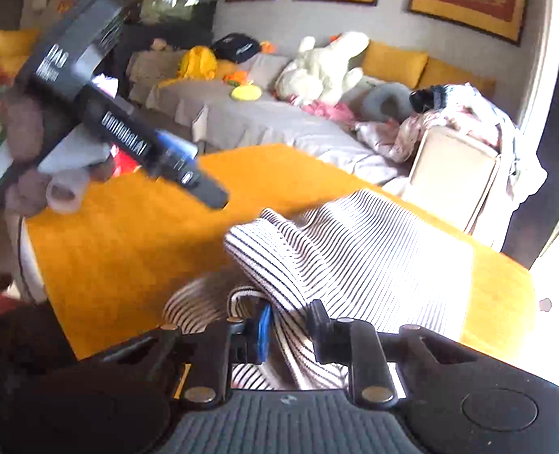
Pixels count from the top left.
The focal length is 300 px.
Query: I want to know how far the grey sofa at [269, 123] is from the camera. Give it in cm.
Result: 122.1 cm.
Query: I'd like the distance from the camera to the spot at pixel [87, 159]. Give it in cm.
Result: 17.9 cm.
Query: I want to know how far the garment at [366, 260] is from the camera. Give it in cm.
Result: 23.8 cm.
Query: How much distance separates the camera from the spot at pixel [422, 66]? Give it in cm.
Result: 134.7 cm.
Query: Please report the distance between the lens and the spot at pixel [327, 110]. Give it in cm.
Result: 141.2 cm.
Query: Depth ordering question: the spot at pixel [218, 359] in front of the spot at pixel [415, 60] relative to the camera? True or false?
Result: True.
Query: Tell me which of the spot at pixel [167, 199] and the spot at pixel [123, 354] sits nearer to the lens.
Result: The spot at pixel [123, 354].
